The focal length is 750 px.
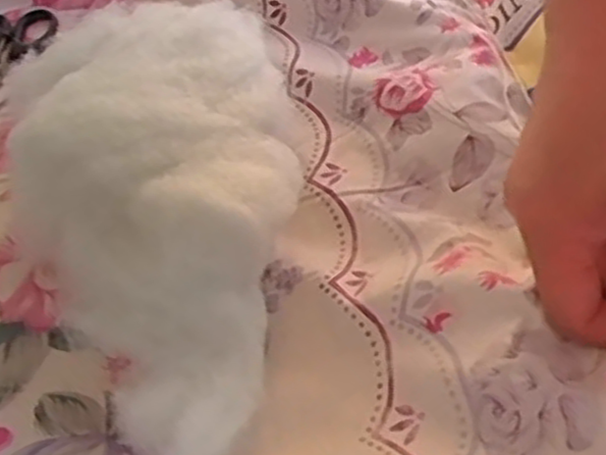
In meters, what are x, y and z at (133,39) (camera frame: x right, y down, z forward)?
(-0.093, -0.103, 0.411)

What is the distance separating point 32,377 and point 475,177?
23.0 cm

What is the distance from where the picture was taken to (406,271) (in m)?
0.337

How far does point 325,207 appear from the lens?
387 millimetres

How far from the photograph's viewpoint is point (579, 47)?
0.260 meters

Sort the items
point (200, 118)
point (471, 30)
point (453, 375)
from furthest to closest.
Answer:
point (471, 30) → point (200, 118) → point (453, 375)

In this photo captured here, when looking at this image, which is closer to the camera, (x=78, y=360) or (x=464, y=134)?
(x=78, y=360)

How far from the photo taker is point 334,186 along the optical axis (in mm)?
390

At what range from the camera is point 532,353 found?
0.278m

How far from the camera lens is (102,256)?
335 millimetres

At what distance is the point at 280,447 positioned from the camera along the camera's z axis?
0.995 feet

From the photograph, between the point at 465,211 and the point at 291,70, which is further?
the point at 291,70

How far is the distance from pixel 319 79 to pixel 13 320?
0.214m

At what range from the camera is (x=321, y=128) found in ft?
1.411

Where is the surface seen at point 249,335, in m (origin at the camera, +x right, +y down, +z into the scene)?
(-0.022, 0.044, 0.310)

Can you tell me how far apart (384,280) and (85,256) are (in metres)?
0.135

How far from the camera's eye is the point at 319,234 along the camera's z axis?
14.77 inches

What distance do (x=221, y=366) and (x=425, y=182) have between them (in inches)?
5.98

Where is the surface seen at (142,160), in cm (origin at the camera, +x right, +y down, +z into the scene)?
(-7.2, -3.0, 33.6)

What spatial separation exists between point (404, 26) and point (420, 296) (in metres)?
0.199

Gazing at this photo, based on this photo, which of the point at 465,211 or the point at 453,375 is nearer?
the point at 453,375

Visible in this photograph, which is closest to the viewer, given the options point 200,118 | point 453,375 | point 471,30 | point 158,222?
point 453,375

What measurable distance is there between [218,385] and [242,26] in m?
0.234
